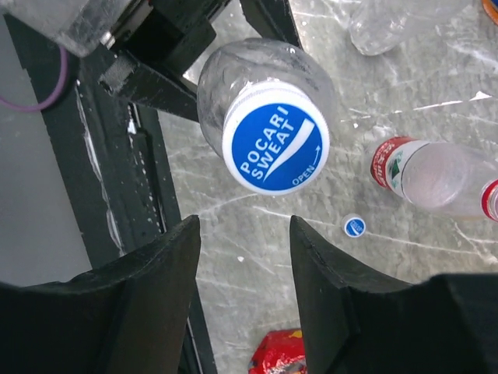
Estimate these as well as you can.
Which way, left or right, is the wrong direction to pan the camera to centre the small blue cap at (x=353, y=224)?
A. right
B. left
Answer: B. left
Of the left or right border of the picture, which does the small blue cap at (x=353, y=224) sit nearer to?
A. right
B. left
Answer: A. right
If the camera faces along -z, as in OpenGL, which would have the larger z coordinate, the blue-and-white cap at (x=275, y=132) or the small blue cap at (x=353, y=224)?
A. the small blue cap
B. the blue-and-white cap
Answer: B. the blue-and-white cap
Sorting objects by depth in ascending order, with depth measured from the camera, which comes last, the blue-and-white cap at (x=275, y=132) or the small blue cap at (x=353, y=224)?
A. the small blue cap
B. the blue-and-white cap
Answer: A. the small blue cap
